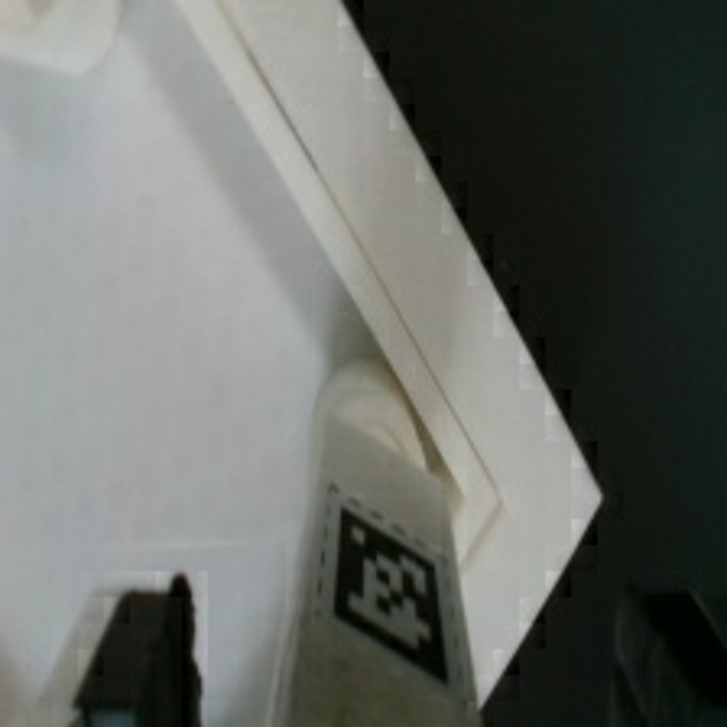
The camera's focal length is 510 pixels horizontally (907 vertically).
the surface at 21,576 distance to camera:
16 centimetres.
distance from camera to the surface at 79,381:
15 centimetres.
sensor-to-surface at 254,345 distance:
16 centimetres.
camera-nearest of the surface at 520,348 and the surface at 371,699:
The surface at 371,699.
